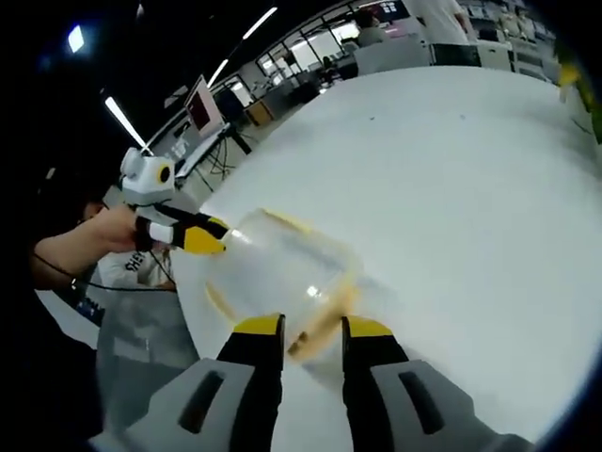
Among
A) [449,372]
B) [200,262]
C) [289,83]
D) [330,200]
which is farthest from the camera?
[289,83]

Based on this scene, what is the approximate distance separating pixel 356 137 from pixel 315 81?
520.7 cm

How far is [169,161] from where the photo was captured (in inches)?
8.67

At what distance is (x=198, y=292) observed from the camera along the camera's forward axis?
1.114 ft

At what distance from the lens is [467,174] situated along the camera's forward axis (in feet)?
0.639

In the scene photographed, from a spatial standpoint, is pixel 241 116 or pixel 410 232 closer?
pixel 410 232

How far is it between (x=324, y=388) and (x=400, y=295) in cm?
11.5

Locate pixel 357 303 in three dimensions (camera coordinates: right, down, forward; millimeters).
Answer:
(48, 74, 184)

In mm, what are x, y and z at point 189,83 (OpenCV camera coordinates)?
(-2982, -3637, 3314)

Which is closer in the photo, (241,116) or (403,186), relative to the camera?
(403,186)

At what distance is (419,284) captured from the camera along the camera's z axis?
0.531 feet

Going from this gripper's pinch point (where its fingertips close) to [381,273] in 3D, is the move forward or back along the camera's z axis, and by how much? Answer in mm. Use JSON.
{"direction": "forward", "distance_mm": 63}

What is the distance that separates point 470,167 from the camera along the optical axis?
0.197 metres

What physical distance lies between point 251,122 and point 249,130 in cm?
23.6

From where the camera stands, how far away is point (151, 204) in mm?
206

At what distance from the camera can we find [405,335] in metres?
0.141

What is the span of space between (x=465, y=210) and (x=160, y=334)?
1.644ft

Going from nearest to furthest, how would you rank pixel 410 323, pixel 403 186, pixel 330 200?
pixel 410 323
pixel 403 186
pixel 330 200

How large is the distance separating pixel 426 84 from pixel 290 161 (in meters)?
0.504

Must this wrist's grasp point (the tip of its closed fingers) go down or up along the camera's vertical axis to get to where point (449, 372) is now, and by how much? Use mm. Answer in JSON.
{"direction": "down", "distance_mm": 60}

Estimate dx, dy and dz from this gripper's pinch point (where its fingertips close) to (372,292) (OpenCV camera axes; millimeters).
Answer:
(52, 7, 55)

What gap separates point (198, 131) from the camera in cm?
81.1

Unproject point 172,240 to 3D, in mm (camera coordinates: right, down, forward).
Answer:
(-157, 14, 192)

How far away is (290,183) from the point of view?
1.305ft

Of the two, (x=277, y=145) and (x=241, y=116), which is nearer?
(x=277, y=145)

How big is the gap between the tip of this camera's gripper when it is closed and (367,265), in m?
0.094

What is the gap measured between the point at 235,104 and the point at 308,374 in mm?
6079
